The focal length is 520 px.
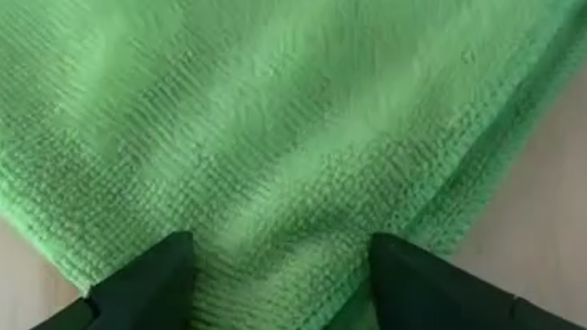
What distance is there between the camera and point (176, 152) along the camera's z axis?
11.1cm

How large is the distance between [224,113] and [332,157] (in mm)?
26

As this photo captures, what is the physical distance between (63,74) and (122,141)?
2.3 centimetres

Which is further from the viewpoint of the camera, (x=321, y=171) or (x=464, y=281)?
(x=321, y=171)

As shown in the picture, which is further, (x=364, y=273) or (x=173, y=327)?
(x=364, y=273)

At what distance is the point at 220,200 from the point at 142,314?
4.3 centimetres

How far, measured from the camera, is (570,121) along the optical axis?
0.13 meters

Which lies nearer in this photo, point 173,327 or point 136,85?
point 173,327

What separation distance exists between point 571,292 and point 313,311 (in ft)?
0.18

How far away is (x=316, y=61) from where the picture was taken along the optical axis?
0.392ft

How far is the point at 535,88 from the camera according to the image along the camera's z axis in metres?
0.12

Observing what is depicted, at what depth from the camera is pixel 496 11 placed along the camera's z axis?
0.12 m

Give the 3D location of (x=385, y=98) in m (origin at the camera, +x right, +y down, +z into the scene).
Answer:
(0.020, -0.015, 0.117)

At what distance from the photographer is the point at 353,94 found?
0.12 meters

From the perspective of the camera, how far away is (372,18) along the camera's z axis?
0.12 metres

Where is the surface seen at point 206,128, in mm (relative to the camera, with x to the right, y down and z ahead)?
(-19, -8, 113)

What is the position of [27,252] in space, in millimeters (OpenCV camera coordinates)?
(-63, 21, 116)

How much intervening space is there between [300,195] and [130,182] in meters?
0.04

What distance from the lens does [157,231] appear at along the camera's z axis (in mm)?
106

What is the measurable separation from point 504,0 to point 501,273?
0.06 meters

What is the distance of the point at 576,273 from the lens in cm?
11.7
